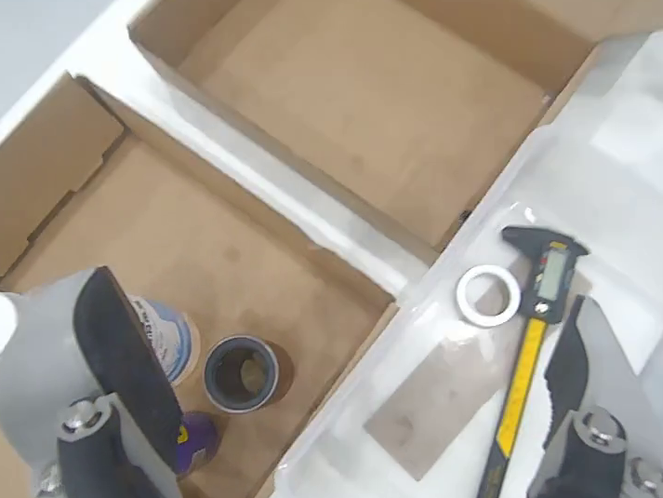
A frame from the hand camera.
[INFO] the grey metal plate real width: 2.3 inches
[INFO] length of the grey metal plate: 5.1 inches
[INFO] the grey metal plate depth value: 13.7 inches
[INFO] the yellow-and-black caliper camera distance: 13.5 inches
